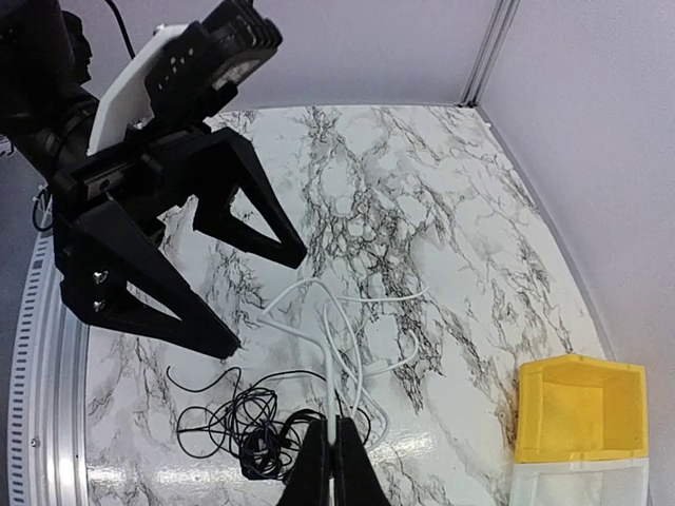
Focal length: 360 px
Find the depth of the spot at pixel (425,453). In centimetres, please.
~34.7 centimetres
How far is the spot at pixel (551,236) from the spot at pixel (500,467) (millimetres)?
~379 millimetres
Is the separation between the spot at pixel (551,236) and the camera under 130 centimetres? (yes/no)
yes
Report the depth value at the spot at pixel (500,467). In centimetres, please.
~33.8 centimetres
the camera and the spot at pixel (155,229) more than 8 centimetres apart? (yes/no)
yes
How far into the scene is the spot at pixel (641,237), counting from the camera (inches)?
~15.0 inches
